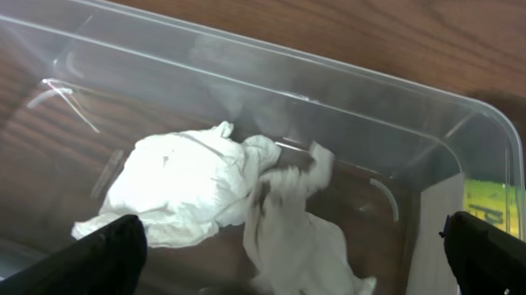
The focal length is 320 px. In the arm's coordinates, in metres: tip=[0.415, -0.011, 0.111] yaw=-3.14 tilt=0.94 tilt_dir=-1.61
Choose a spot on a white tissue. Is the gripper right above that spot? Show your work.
White tissue: pixel (183, 184)
Spot straight below the gripper: (280, 255)
Error right in the image: about -0.058 m
Error up in the image: about 0.037 m
Image right, in the arm's axes = (cos(yaw), sin(yaw)) = (cos(-3.14), sin(-3.14)) = (-1.000, -0.002)
Image up, in the arm's axes = (-sin(yaw), cos(yaw)) = (0.002, -1.000)
Move = error right * image right + error up * image up = -0.058 * (-1.000, -0.002) + 0.037 * (0.002, -1.000) = (0.058, -0.037) m
Goal = tip + move = (0.415, -0.011) + (0.058, -0.037) = (0.473, -0.048) m
Length of the move = sqrt(0.058^2 + (-0.037)^2) = 0.069 m
Lined up (within 0.02 m)? 0.069 >= 0.02, so no
